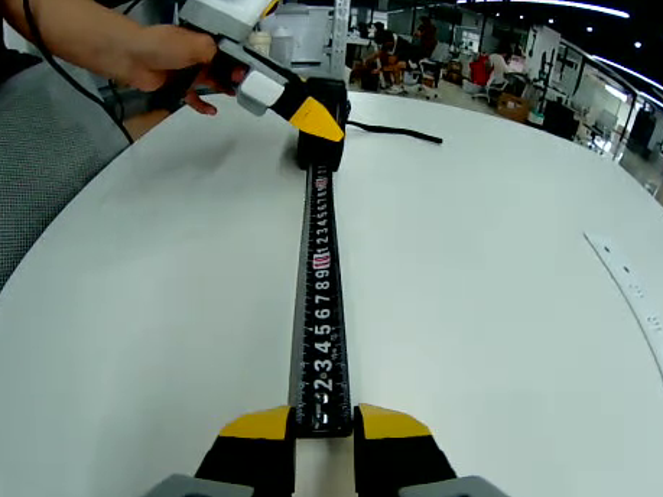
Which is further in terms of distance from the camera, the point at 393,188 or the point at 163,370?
the point at 393,188

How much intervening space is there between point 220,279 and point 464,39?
6.252m

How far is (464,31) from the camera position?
4203 millimetres

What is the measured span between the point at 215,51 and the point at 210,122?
242 millimetres

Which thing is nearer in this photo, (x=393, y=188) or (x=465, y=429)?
(x=465, y=429)

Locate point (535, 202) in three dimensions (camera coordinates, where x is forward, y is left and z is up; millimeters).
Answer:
(291, -232, 54)

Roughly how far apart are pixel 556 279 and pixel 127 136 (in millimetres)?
545

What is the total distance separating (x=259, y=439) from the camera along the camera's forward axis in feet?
0.244

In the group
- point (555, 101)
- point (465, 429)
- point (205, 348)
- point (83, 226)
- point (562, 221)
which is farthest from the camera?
point (555, 101)

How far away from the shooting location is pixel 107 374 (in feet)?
0.402

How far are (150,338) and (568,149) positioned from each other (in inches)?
31.65

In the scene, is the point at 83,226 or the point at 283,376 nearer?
the point at 283,376

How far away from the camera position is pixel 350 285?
185 mm

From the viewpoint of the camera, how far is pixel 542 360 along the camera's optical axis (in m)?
0.146

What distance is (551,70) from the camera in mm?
3381

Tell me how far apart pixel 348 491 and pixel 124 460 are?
4.10 inches

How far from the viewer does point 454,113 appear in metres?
0.532

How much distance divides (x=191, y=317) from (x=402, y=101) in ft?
1.820

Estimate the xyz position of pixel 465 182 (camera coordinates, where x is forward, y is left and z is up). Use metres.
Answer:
(0.302, -0.144, 0.072)

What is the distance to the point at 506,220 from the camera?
255 mm

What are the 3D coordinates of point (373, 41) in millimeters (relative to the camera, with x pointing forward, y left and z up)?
(3465, -576, 2848)

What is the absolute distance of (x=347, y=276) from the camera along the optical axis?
19.0 centimetres

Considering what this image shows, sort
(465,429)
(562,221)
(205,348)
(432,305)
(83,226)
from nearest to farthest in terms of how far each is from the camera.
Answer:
(465,429) < (205,348) < (432,305) < (83,226) < (562,221)
